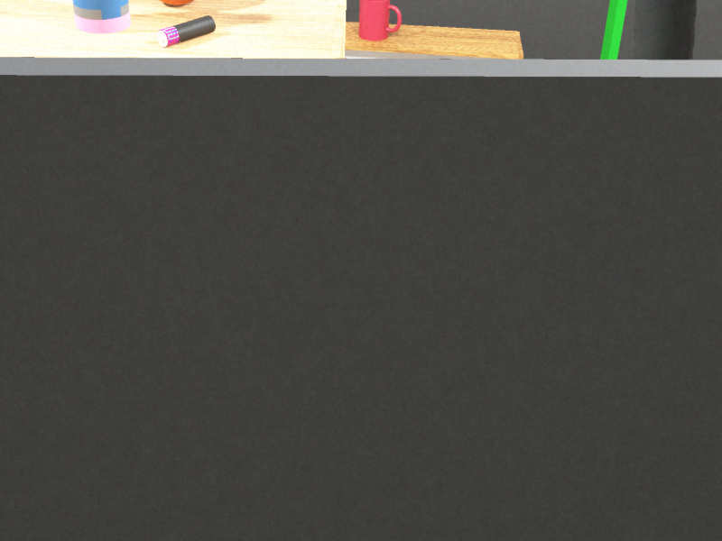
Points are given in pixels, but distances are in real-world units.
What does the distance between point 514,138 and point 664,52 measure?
48.8 cm

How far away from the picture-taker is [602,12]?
4.140 meters

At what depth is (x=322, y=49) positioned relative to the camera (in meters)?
1.073

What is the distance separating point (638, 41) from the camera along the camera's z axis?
89.9 centimetres

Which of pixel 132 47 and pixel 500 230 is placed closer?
pixel 500 230

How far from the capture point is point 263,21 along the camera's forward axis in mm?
1139

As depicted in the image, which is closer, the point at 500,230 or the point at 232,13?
the point at 500,230

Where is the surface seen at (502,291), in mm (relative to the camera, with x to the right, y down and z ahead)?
(68, 10, 500)

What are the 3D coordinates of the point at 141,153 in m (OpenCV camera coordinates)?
(-0.094, -0.050, 0.446)

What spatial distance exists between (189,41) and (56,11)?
0.176 meters

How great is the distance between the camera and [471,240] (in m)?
0.483

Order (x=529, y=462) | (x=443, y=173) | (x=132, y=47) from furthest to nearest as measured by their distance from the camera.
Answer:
(x=132, y=47) > (x=529, y=462) > (x=443, y=173)

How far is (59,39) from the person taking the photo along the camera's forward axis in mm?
1071

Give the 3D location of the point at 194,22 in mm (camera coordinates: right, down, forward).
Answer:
(-173, -258, 1077)

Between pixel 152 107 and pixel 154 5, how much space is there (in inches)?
30.80

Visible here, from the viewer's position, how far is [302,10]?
3.850 feet

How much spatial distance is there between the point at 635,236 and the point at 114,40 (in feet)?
2.411

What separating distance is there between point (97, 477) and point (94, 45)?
0.631m

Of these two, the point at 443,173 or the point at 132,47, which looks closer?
the point at 443,173

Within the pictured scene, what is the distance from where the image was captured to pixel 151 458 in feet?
1.772

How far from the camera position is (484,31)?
8.451 feet

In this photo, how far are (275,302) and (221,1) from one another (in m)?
0.777

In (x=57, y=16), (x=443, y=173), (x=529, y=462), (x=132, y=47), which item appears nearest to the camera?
(x=443, y=173)
